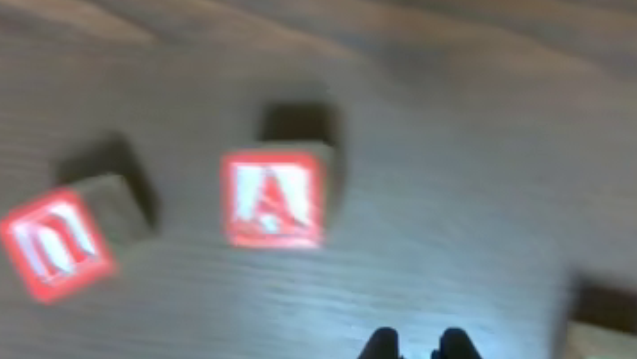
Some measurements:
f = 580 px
> From where this photo was taken, how far away is the cube @ (275,199), in m?
0.190 metres
> From this vantage point, how far off is point (527,250), in m?
0.207 metres
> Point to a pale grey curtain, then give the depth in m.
not visible
